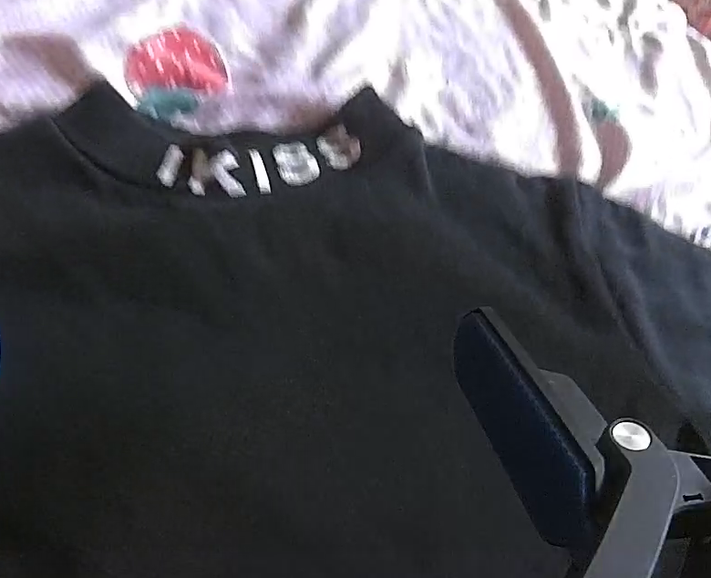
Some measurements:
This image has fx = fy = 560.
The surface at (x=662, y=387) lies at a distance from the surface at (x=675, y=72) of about 31 centimetres.
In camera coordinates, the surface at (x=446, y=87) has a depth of 32 centimetres.
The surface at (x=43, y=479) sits 15 centimetres from the camera.
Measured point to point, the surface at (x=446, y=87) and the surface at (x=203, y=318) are 21 centimetres apart.
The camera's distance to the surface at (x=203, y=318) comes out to 20 centimetres.
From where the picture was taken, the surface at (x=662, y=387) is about 24 centimetres away.
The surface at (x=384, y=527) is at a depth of 19 centimetres.
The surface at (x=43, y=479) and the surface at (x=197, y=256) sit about 10 centimetres from each other.
